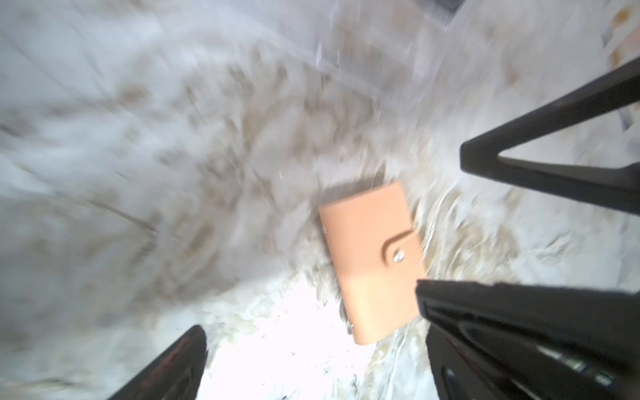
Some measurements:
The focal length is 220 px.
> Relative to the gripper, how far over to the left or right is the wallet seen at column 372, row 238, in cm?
right by 4.2cm
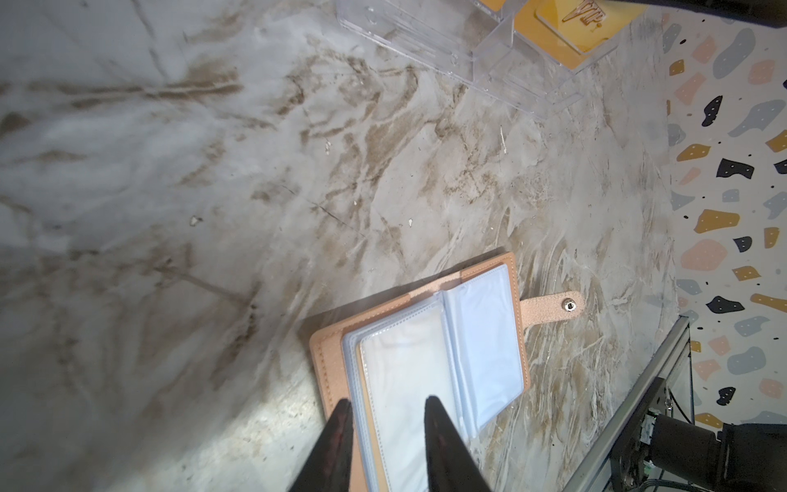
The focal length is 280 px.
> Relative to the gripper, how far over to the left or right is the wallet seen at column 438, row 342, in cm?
right by 2.8cm
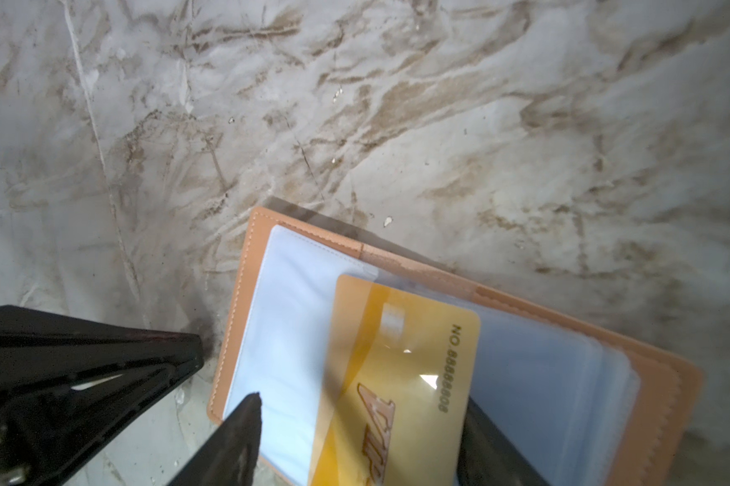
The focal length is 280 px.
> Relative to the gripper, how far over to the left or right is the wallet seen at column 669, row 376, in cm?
right by 8.7cm
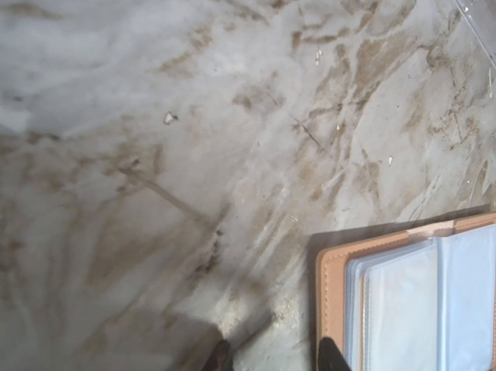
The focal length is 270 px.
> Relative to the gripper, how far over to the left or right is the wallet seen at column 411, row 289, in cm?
right by 6.3cm
